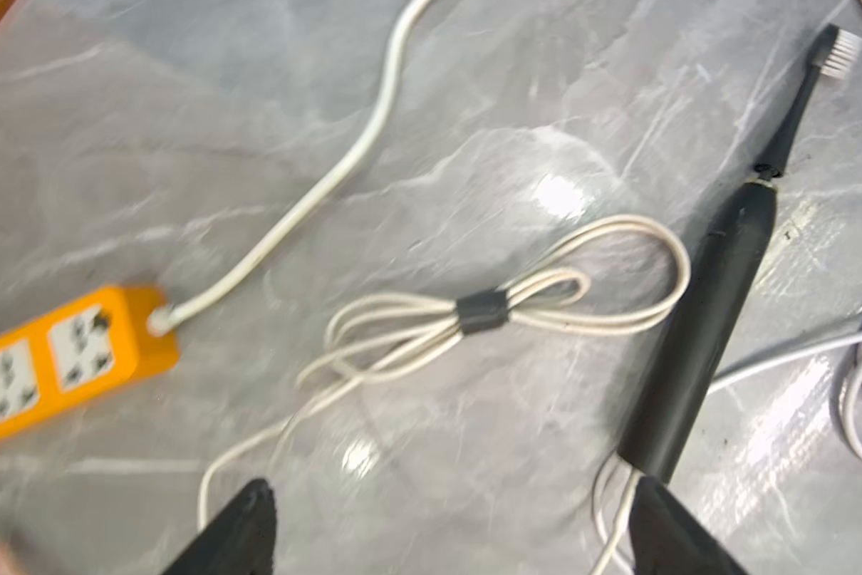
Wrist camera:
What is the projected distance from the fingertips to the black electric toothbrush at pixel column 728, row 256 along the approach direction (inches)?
5.1

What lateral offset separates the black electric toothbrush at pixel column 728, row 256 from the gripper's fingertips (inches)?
5.0 to the right

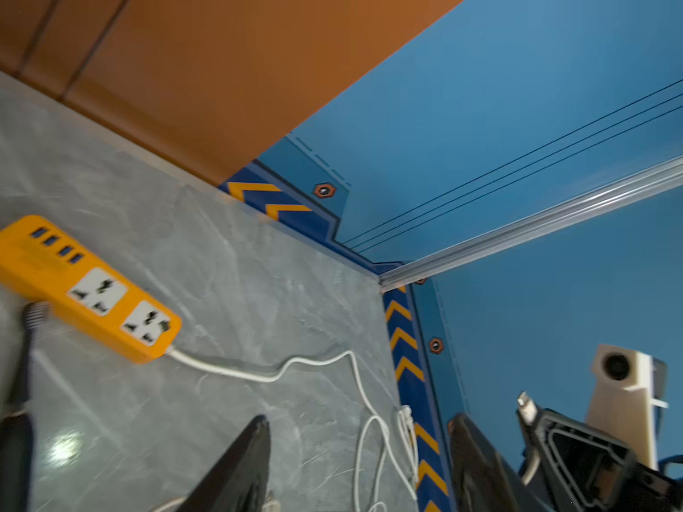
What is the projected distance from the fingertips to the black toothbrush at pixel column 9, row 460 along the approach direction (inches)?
2.6

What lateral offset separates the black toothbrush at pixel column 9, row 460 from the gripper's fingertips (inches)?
9.9 to the left

